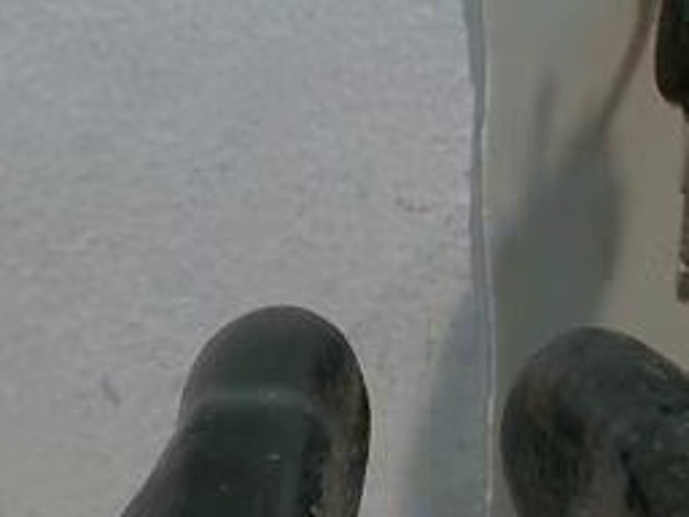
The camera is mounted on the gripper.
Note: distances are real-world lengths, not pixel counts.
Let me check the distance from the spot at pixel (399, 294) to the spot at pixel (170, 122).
~0.072 m

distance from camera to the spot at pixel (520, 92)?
~0.271 m

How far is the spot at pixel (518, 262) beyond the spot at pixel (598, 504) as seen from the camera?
~0.204 m

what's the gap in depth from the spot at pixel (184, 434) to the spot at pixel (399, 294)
~0.205 m

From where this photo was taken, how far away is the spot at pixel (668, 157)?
~0.276 m

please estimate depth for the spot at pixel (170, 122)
~0.268 m

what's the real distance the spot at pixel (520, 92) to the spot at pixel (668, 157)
~0.042 m

